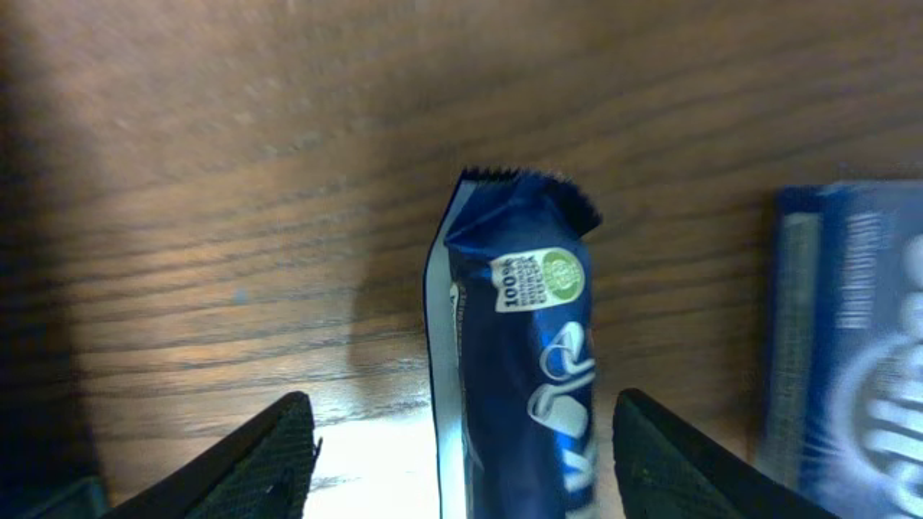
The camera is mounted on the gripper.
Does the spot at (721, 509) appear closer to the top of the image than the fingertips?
no
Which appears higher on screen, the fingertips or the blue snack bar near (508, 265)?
the blue snack bar near (508, 265)
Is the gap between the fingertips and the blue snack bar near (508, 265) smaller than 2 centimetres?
no
